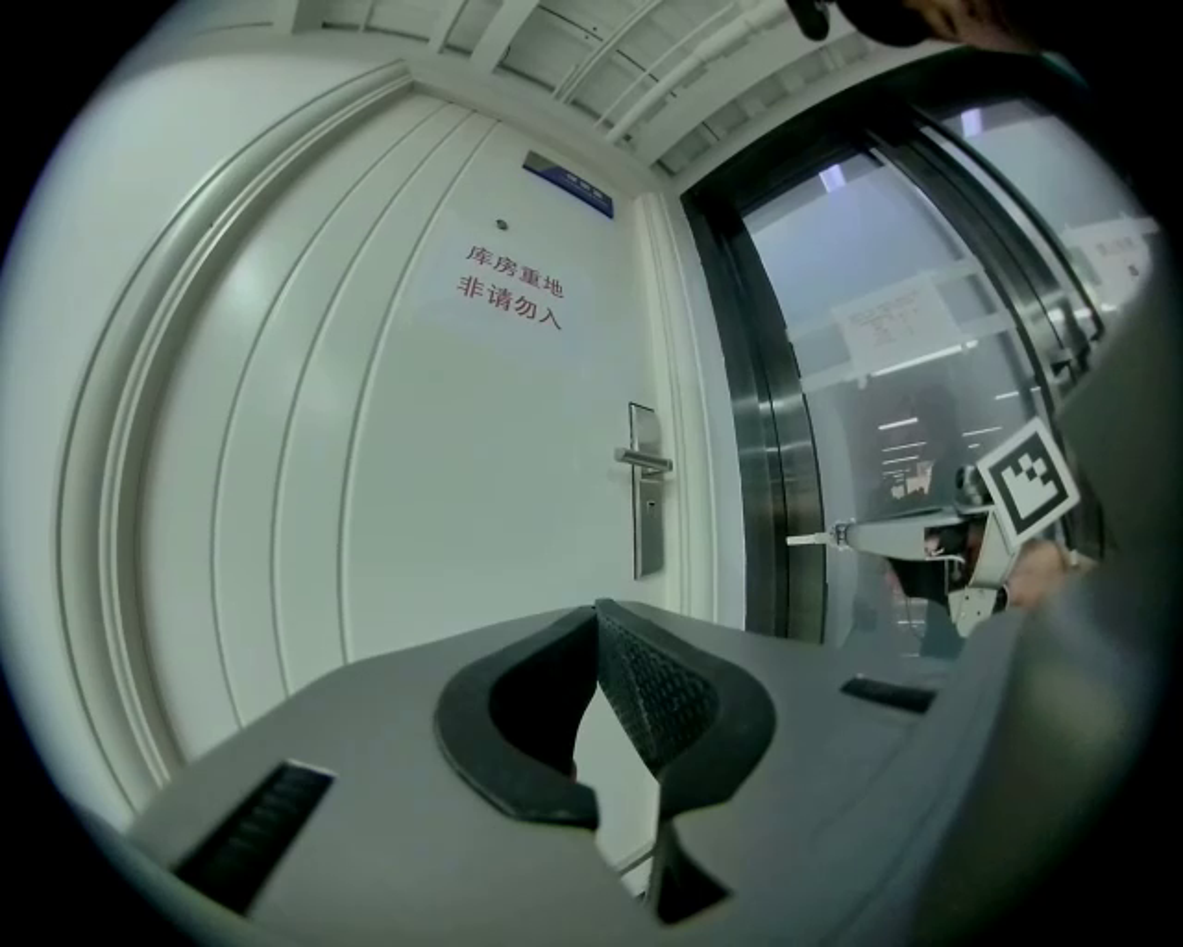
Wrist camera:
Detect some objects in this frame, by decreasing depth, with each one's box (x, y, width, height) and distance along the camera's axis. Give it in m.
1. silver door handle: [616, 448, 57, 26], 0.446 m
2. white paper notice: [405, 215, 185, 148], 0.385 m

